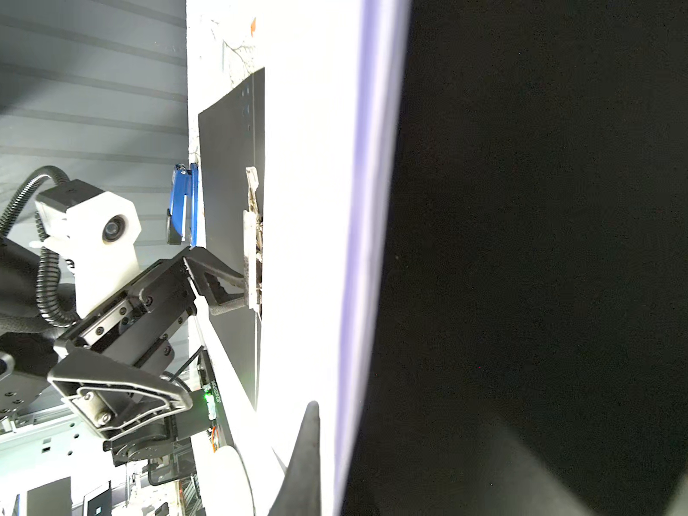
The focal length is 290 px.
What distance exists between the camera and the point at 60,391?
6.42 inches

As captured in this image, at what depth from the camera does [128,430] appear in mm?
187

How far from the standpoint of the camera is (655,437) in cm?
6.8

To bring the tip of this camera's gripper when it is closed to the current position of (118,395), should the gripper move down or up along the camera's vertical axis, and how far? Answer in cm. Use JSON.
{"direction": "down", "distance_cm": 3.6}

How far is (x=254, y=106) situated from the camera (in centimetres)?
23.6

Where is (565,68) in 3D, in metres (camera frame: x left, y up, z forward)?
(-0.052, 0.042, 0.071)

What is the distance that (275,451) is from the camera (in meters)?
0.263

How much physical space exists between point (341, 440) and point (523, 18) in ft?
0.365

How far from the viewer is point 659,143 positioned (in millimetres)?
61

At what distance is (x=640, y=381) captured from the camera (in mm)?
69

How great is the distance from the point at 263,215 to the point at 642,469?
0.228 m

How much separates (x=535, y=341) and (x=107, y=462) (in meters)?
0.534

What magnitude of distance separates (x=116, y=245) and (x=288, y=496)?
0.210m

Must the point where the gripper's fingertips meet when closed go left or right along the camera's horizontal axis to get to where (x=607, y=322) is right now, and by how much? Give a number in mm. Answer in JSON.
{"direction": "right", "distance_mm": 69}

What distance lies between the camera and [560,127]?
73mm

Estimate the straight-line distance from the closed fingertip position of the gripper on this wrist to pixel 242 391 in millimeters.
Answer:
299

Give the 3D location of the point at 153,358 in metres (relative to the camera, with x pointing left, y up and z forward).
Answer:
(0.156, -0.077, 0.228)

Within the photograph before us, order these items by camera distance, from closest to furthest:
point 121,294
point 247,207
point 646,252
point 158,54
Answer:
point 646,252 → point 121,294 → point 247,207 → point 158,54

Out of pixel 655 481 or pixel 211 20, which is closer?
pixel 655 481

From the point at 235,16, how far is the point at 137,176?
1.354ft

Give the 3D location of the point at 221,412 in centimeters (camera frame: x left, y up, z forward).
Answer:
(19.6, -22.9, 45.2)

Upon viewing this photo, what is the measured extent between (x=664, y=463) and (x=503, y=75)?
9.2 cm

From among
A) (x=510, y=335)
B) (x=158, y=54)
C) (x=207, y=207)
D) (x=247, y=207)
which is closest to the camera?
(x=510, y=335)

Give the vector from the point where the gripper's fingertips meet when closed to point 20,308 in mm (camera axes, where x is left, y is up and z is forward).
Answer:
(239, 13, 110)

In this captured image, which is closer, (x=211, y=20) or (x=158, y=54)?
(x=211, y=20)

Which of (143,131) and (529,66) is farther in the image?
(143,131)

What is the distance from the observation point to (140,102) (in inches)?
19.33
